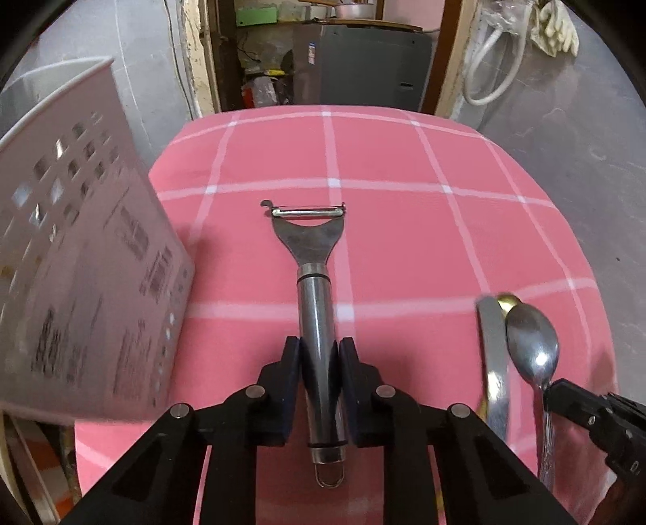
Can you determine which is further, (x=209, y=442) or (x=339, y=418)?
(x=339, y=418)

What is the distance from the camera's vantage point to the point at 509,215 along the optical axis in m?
0.179

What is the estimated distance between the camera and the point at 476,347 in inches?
4.98

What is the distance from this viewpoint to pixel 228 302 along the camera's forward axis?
14.0 centimetres

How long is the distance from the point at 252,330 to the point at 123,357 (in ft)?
0.236

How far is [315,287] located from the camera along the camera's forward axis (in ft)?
0.427

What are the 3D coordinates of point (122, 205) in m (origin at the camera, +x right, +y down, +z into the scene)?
(-0.079, -0.031, 0.074)

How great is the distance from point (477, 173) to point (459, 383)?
0.209 m

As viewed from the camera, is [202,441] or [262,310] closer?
[202,441]

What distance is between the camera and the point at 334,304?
0.142 metres

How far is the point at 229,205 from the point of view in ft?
0.578

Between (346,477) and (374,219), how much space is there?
16.2 centimetres

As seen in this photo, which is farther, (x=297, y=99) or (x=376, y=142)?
(x=297, y=99)

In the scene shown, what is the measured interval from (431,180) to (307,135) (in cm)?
12.4

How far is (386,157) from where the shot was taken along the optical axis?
0.667ft

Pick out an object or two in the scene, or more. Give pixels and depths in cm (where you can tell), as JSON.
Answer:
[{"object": "tubular handle", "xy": [317, 319], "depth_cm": 12.2}, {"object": "shiny steel spoon", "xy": [533, 351]}, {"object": "flat steel knife blade", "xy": [495, 364], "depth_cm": 11.5}]

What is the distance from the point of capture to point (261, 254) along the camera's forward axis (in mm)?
157

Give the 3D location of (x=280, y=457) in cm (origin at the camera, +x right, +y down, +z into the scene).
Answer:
(-1.9, 8.5, 9.8)
